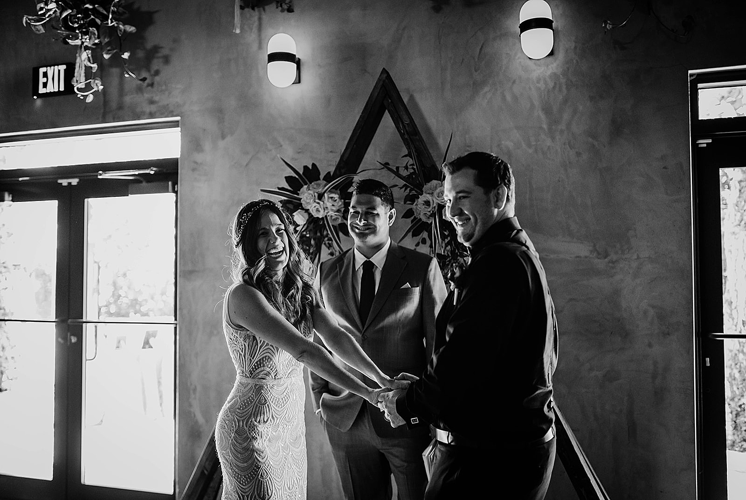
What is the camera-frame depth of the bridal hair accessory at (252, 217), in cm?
229.0
